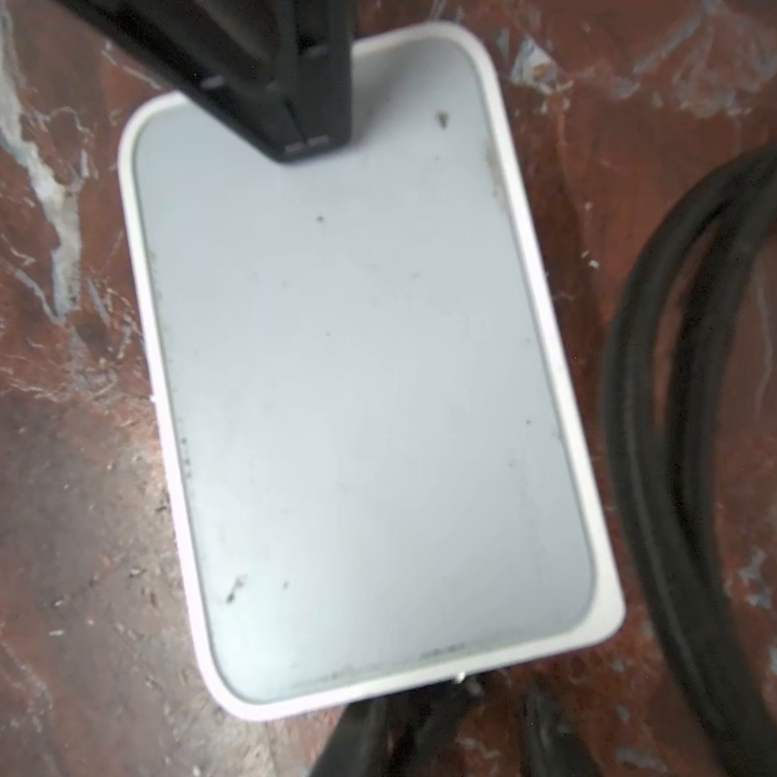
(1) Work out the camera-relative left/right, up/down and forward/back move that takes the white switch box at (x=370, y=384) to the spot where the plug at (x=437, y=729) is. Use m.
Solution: right 0.011 meters, down 0.061 meters, forward 0.010 meters
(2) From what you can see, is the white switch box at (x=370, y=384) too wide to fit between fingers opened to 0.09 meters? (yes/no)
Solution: no
